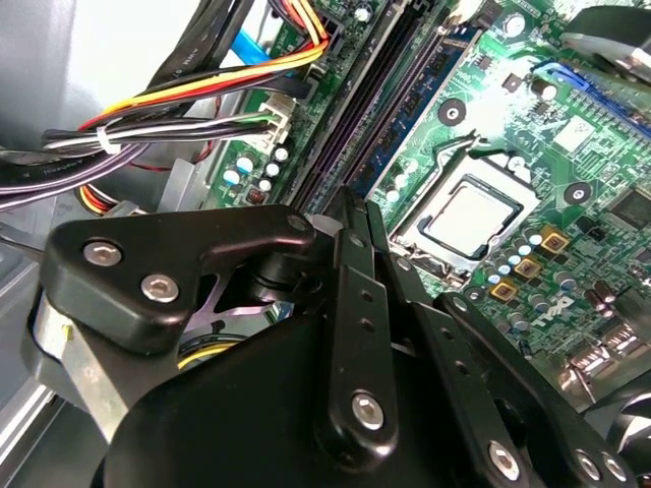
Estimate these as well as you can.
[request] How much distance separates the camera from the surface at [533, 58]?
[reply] The depth is 16.0 cm.
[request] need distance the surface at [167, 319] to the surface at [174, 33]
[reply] About 15.8 cm apart.
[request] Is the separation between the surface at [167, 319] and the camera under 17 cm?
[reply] Yes.
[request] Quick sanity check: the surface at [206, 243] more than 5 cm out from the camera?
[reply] Yes.
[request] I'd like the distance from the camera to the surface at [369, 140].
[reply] 18.0 cm or so.
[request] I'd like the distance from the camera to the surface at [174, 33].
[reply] About 17.9 cm.
